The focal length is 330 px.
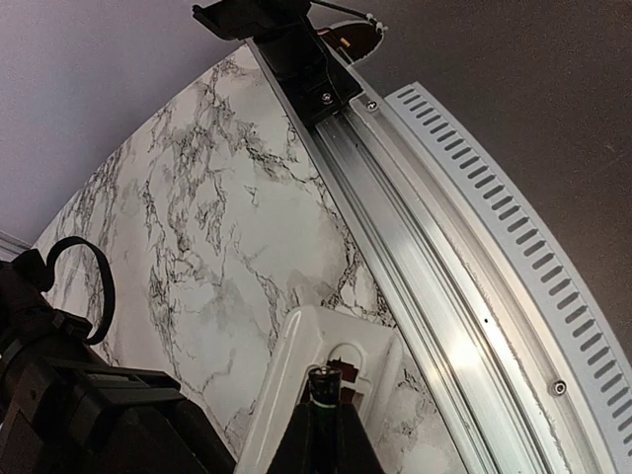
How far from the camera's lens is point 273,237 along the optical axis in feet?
0.942

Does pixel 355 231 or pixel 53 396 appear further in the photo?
pixel 355 231

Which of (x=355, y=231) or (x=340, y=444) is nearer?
(x=340, y=444)

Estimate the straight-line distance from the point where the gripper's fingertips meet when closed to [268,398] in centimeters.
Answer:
2.5

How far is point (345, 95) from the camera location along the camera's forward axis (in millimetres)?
305

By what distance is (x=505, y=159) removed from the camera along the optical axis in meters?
0.226

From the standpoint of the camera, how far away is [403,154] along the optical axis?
0.264 m

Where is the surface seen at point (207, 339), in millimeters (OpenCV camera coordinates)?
(-102, 85, 278)

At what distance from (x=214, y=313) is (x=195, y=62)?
427 mm

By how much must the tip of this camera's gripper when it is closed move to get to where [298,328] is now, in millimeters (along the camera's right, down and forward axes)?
(-9, -23, 22)

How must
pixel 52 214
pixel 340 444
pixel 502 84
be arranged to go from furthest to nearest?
pixel 52 214 → pixel 502 84 → pixel 340 444

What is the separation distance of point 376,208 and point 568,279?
15.3cm

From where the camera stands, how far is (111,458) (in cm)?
7.8

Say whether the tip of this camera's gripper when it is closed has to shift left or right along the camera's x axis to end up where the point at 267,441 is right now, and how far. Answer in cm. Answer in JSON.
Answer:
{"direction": "left", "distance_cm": 2.1}

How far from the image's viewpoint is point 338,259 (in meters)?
0.255

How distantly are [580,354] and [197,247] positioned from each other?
0.338 metres

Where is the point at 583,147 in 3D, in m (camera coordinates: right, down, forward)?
(0.207, -0.076, 0.201)

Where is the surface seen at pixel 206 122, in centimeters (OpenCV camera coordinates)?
(-15.1, -15.8, 40.0)

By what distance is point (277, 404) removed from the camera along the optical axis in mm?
107

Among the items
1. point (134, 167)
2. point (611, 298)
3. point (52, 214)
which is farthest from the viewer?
point (52, 214)

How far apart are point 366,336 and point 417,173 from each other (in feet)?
0.565

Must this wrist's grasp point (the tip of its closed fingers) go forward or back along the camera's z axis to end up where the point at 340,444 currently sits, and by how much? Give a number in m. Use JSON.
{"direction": "back", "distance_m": 0.025}

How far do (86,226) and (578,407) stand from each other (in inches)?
25.13

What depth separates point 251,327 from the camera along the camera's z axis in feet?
0.867

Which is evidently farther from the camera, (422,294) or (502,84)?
(502,84)

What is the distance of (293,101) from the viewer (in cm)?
32.7

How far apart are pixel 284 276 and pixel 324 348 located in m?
0.158
